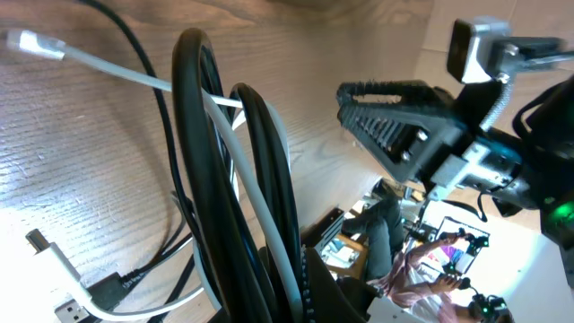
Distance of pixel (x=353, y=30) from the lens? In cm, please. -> 43.5 centimetres
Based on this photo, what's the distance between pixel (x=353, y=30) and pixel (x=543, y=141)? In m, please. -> 0.291 metres
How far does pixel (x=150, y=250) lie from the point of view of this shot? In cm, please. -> 27.3 centimetres
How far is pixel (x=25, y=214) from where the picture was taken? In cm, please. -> 18.1 centimetres
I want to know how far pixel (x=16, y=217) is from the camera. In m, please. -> 0.178 metres
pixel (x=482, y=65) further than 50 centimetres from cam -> no
